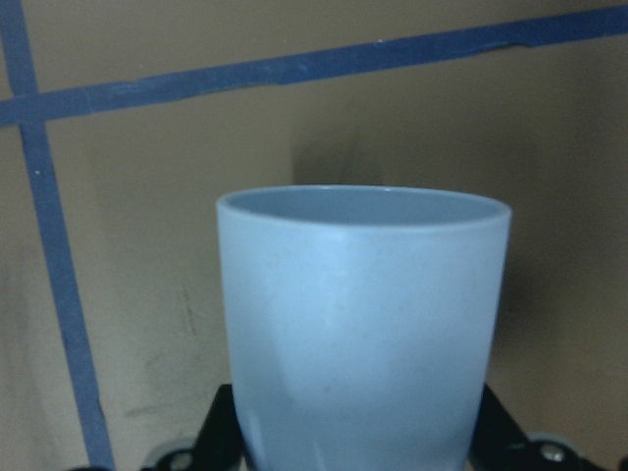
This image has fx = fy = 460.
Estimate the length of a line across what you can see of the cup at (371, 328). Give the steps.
Physical span ≈ 7.7 cm
Endpoints: (227, 328), (493, 328)
Span in the image = 493 - 227 = 266 px
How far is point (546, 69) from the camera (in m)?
0.163
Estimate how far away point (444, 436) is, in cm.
12.1
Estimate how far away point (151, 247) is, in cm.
17.1
